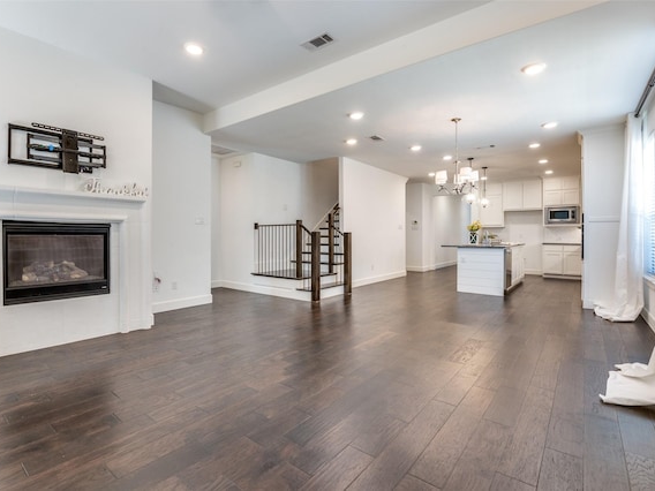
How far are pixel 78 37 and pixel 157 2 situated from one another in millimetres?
1133

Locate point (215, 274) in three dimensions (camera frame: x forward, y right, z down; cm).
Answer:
(724, -251, 65)

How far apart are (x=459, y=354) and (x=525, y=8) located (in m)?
2.95

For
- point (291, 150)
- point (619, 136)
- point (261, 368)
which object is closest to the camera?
point (261, 368)

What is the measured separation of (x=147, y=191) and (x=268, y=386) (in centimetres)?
294

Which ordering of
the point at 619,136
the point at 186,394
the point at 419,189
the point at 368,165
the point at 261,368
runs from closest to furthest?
the point at 186,394 → the point at 261,368 → the point at 619,136 → the point at 368,165 → the point at 419,189

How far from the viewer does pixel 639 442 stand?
1.86 m

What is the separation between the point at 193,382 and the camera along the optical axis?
2.51m

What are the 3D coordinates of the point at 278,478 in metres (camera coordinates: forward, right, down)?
(1.50, -0.23, 1.06)

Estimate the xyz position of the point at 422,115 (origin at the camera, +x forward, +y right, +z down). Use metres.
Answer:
(4.62, 1.31, -1.79)

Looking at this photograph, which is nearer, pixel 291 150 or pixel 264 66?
pixel 264 66

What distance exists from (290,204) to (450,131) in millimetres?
3816

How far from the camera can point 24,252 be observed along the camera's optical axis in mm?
3131

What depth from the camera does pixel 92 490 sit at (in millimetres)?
1403

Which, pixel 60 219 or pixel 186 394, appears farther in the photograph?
pixel 60 219

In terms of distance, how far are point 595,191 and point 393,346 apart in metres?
4.20

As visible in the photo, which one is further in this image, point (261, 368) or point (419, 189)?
point (419, 189)

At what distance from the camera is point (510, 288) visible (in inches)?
262

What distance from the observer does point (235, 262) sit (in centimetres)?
697

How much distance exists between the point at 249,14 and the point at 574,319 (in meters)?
5.25

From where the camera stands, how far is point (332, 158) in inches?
293

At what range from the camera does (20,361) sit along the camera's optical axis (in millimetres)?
2890

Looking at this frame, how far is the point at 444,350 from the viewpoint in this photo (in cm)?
324
